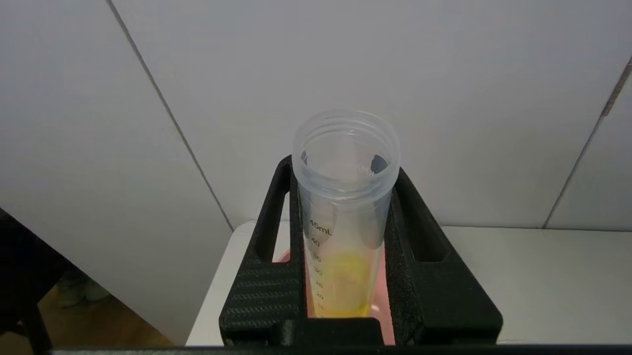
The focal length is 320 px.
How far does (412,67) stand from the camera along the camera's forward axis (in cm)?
26.3

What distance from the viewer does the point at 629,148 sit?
0.28 metres

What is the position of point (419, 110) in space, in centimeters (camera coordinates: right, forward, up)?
(9.7, 28.9, 5.9)

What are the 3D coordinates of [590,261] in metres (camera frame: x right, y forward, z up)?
(0.288, 0.327, -0.089)

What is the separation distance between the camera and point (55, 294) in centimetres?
128.3

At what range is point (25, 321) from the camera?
2.510ft

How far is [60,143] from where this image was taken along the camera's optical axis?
392 millimetres

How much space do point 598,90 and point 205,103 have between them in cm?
34.2

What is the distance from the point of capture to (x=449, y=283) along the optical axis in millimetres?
71

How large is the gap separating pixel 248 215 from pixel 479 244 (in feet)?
0.96

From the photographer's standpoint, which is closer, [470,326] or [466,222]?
[470,326]

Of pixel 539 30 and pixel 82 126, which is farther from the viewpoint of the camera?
pixel 82 126

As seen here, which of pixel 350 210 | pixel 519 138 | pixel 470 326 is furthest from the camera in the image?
pixel 519 138

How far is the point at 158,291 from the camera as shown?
0.68 m

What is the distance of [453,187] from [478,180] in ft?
0.09

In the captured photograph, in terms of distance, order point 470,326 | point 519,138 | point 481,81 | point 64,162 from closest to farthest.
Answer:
point 470,326 < point 481,81 < point 519,138 < point 64,162

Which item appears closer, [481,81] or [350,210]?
[350,210]

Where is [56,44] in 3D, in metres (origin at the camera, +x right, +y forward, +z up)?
(-0.239, 0.294, 0.122)

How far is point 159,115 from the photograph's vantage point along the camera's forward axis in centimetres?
33.6

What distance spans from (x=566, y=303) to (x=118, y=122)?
497 millimetres

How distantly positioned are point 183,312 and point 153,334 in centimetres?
49.6

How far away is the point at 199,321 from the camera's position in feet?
1.18

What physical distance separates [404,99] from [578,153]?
17.4 centimetres
